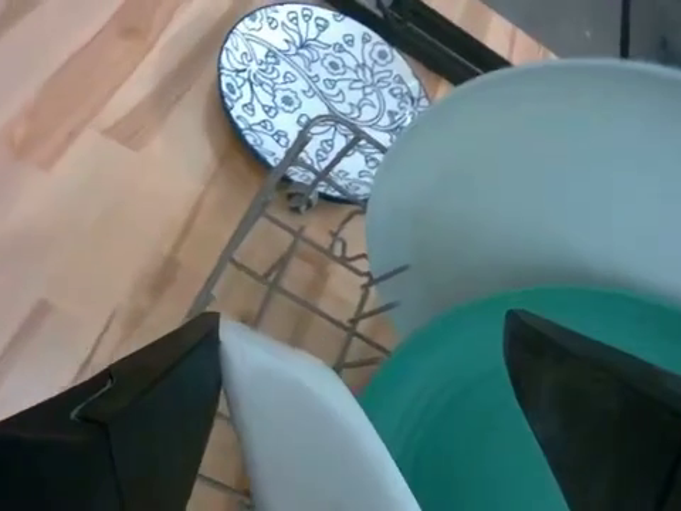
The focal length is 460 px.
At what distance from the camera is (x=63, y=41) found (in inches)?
14.10

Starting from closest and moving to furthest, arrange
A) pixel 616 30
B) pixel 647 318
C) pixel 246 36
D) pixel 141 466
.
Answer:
1. pixel 141 466
2. pixel 647 318
3. pixel 246 36
4. pixel 616 30

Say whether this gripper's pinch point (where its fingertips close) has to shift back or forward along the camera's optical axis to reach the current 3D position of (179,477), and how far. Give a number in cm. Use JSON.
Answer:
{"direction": "back", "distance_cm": 2.9}

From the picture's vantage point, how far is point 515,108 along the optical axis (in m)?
0.219

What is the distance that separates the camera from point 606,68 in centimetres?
18.4

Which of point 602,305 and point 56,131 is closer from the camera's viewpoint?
point 602,305

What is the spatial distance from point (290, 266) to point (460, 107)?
18.7cm

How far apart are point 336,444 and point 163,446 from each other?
4.9 centimetres

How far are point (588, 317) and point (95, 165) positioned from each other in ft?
1.102

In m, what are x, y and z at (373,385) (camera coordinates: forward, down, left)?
(0.276, 0.078, -0.020)

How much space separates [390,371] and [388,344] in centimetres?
10.0

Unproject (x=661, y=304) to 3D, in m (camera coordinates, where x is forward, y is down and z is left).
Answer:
(0.215, 0.023, -0.151)

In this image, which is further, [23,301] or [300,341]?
[300,341]

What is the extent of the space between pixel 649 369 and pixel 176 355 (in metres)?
0.079

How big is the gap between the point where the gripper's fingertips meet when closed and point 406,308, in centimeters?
21.9

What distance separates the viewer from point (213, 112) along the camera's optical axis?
0.392 meters

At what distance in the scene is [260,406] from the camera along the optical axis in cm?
10.8

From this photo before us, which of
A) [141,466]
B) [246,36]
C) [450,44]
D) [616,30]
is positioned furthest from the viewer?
[616,30]

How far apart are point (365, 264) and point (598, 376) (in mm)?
316

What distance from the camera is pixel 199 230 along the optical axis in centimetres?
35.0

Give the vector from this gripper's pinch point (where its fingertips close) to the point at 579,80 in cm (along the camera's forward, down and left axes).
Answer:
(8.4, -9.2, -9.1)

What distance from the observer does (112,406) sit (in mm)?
62

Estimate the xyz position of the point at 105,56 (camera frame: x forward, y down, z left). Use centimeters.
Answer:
(36.9, -16.2, 19.1)

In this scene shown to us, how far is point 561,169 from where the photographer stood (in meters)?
0.224

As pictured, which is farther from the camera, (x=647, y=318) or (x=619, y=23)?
(x=619, y=23)

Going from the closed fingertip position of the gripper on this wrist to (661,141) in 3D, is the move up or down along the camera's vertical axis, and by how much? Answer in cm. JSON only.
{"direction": "up", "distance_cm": 6.4}

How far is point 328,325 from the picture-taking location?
1.185 ft
